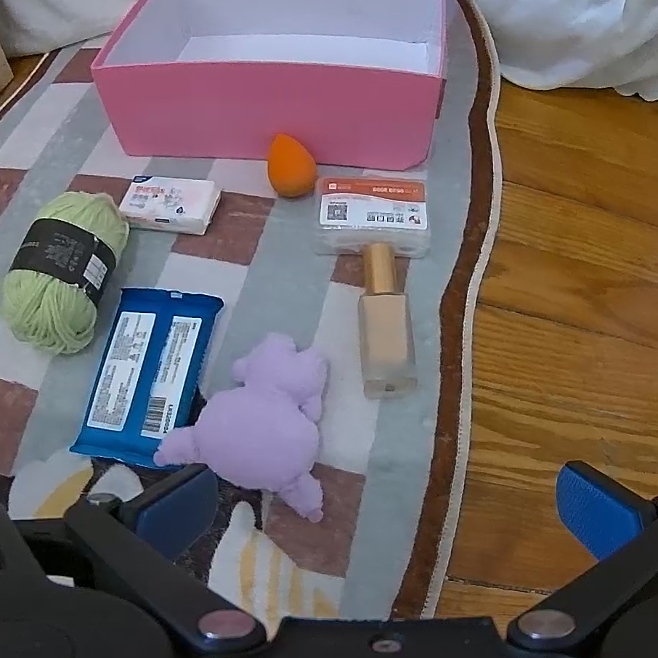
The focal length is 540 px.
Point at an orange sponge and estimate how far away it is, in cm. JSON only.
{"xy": [290, 164], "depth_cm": 39.2}
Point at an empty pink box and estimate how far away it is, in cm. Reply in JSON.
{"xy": [276, 105], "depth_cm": 35.3}
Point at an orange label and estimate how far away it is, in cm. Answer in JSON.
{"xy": [374, 213], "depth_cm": 38.7}
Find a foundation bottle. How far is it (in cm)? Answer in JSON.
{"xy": [384, 322], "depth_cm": 36.7}
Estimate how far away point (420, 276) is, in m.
0.401
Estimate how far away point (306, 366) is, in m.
0.354
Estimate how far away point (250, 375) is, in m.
0.349
